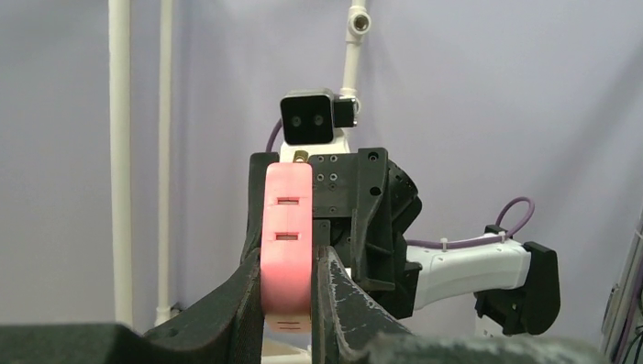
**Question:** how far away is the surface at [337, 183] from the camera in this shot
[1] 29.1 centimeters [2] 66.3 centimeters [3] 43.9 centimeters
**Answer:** 1

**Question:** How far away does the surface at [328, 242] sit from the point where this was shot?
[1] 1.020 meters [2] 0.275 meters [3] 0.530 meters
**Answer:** 2

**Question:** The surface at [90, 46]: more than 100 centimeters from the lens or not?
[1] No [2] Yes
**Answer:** 1

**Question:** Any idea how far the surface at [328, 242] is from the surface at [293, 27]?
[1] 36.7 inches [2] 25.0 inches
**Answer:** 2

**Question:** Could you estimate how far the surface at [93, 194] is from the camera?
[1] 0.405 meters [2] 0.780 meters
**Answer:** 2

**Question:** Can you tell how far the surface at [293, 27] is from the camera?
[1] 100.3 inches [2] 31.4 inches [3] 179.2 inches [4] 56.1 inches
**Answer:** 2

